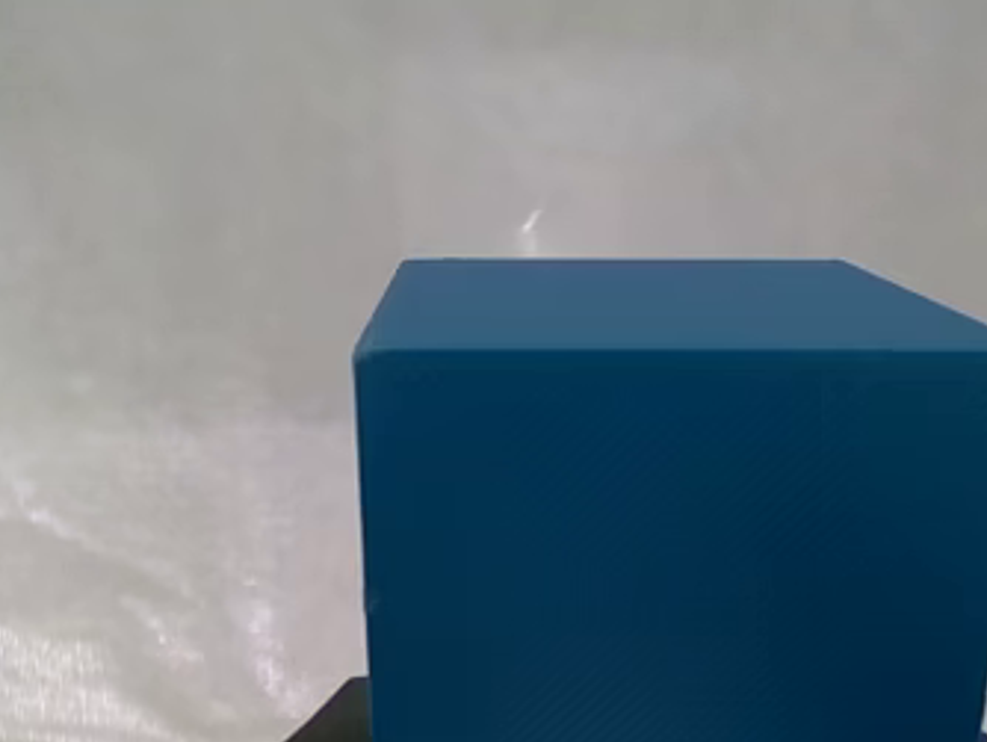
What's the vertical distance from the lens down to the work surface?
The camera is at 7.6 inches.
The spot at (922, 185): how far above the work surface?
Its height is 0.0 inches.
